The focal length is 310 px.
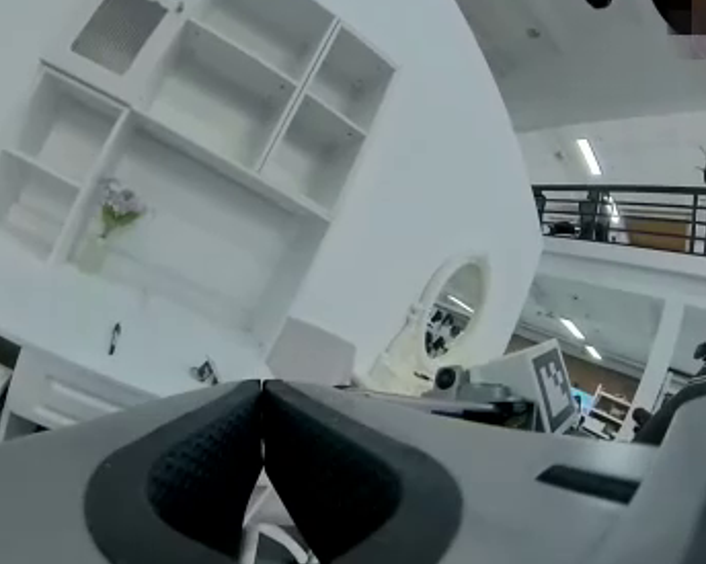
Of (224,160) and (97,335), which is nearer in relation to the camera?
(97,335)

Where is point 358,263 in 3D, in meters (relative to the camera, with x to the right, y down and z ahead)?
(0.025, -0.082, 1.420)

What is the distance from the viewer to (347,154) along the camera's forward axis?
1070mm

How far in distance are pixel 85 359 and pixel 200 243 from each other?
0.677 meters

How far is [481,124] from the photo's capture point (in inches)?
68.45

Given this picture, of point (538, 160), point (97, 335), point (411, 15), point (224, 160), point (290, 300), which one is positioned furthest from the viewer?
point (538, 160)

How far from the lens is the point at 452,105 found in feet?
5.160

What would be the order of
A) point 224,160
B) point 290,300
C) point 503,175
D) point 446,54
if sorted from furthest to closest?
point 503,175 → point 446,54 → point 290,300 → point 224,160

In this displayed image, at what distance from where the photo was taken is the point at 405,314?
1.667 metres

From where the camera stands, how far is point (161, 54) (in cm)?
59.1

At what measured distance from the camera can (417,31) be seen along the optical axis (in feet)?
4.463

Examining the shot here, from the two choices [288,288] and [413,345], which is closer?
[288,288]

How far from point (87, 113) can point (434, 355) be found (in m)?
2.065

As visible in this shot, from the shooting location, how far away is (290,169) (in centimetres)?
114.0

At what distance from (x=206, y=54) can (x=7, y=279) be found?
3.016 ft

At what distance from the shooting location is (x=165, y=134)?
749 millimetres

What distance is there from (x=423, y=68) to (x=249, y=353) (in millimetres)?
1580

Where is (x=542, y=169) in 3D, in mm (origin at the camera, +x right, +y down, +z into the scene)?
(3295, -1760, 4954)

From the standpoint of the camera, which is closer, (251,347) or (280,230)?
(251,347)

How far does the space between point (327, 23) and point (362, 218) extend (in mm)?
807

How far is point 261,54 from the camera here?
96.3 cm

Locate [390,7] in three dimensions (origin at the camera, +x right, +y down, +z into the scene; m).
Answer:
(0.283, -1.350, 1.243)

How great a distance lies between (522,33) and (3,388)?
5.396 metres
